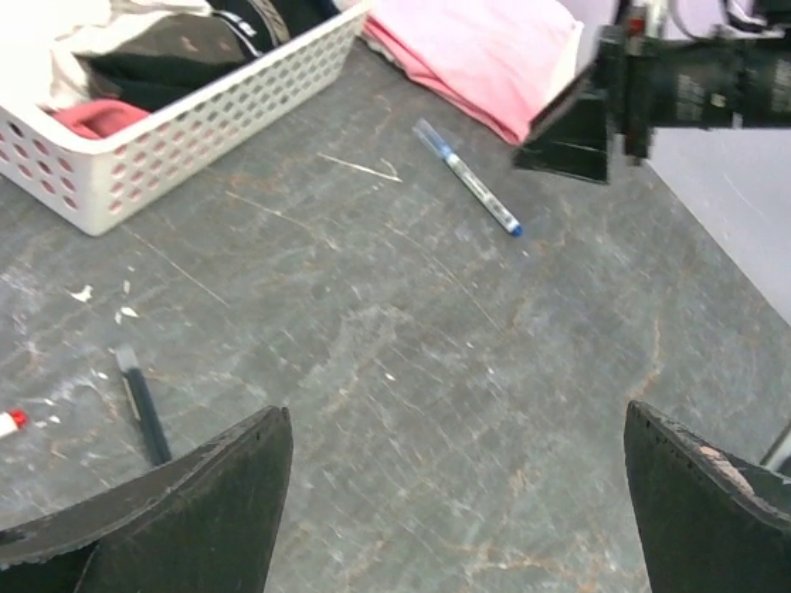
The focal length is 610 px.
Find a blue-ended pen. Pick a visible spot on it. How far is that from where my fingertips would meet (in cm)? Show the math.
Where the fingertips would meet: pixel (456, 419), depth ≈ 14.9 cm
Blue-ended pen: pixel (423, 128), depth ≈ 54.4 cm
Forward = object depth - fingertip depth = 54.4 - 14.9 = 39.5 cm
Right of the fingertips ≈ -3.5 cm
Down from the fingertips ≈ -20.9 cm
Total distance = √(forward² + right² + down²) = √(39.5² + (-3.5)² + (-20.9)²) = 44.8 cm
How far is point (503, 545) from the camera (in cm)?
38.0
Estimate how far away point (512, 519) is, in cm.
39.1
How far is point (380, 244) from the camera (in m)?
0.460
